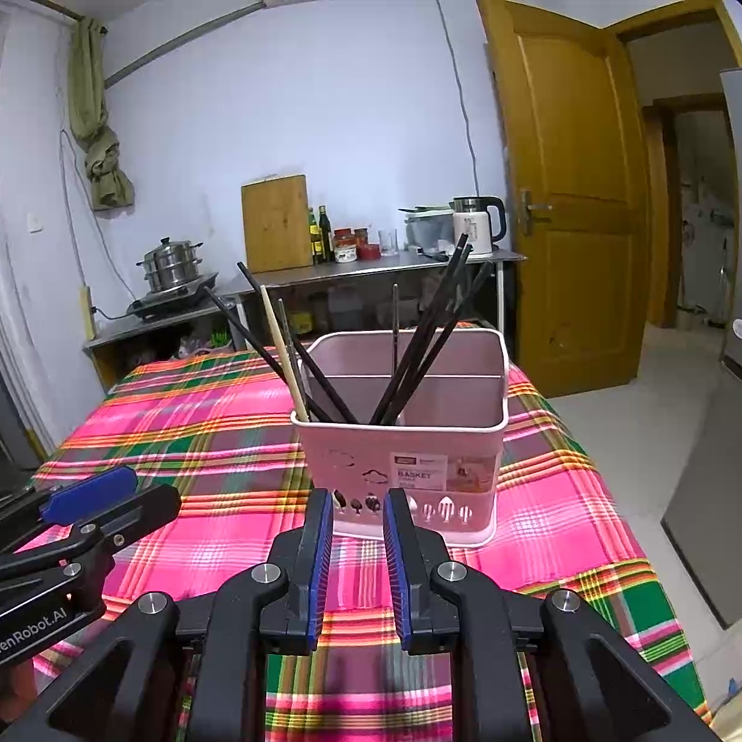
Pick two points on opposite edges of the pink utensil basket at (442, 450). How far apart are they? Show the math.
Actual size ≈ 13.5 cm
Edge pixels: (300, 437), (503, 437)
Size in pixels = 503 − 300 = 203 px
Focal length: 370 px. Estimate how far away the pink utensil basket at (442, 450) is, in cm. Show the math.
Distance from the camera = focal length × actual size ÷ size in pixels = 370 × 13.5 ÷ 203 = 24.6 cm
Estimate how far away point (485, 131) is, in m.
1.345
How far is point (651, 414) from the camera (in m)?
1.414
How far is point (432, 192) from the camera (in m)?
1.508
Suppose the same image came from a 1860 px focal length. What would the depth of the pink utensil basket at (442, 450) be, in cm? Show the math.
Distance from the camera = focal length × actual size ÷ size in pixels = 1860 × 13.5 ÷ 203 = 123.7 cm
